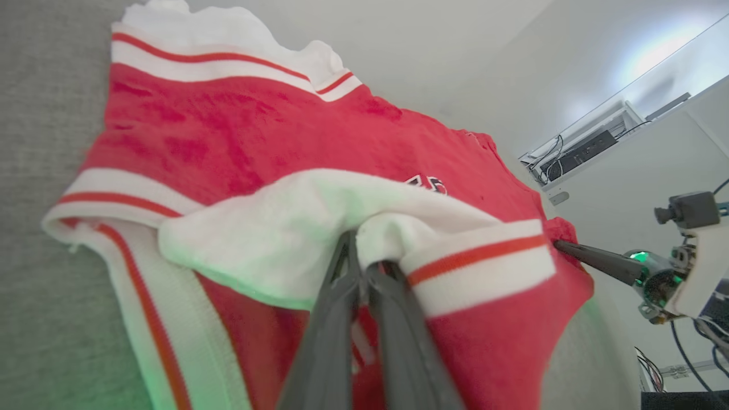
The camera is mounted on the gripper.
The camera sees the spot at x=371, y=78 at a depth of 0.465 metres.
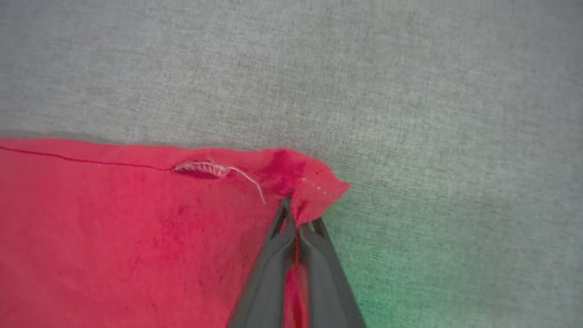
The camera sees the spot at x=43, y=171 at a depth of 0.102 metres.
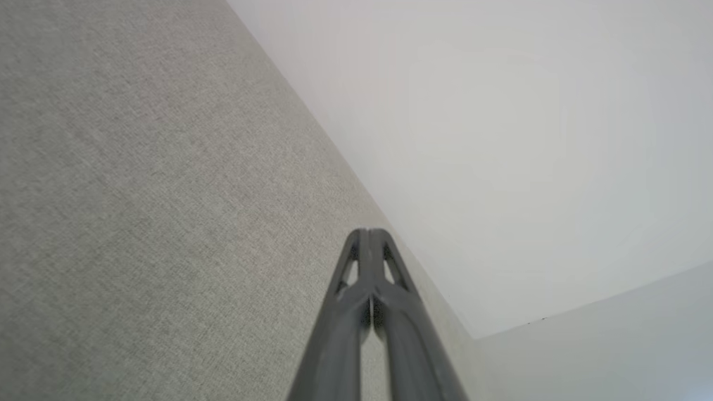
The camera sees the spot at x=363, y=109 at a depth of 0.598 metres.
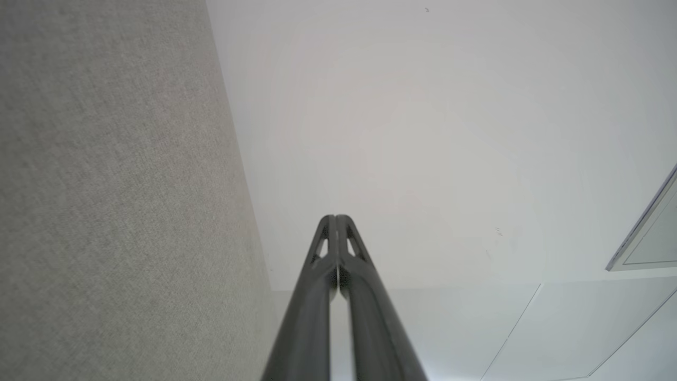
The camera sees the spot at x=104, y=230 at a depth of 0.161 metres.
